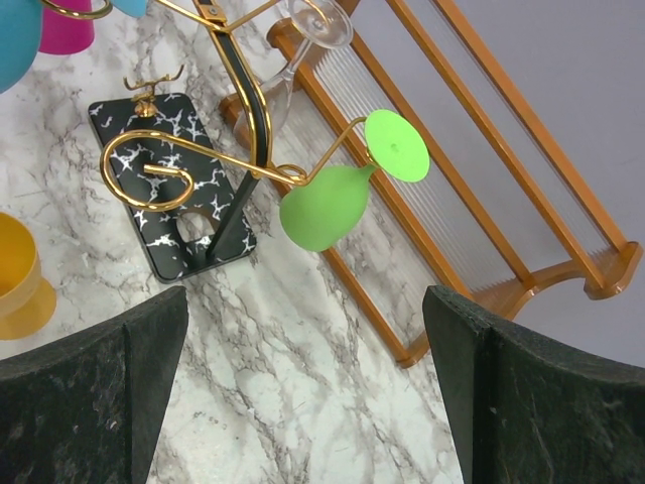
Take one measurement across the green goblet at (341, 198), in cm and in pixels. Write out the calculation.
Actual size ≈ 18.0 cm
Edge pixels: (295, 243), (414, 129)
Apparent size = √((414 - 295)² + (243 - 129)²) = 165 px
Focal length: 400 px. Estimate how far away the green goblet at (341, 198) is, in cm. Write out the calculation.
Depth = focal length · actual size / apparent size = 400 · 18.0 / 165 = 43.6 cm
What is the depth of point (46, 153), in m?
0.492
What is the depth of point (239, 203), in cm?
38.3
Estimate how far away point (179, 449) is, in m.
0.449
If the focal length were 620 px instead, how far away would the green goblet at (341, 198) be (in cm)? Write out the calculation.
Depth = focal length · actual size / apparent size = 620 · 18.0 / 165 = 67.6 cm
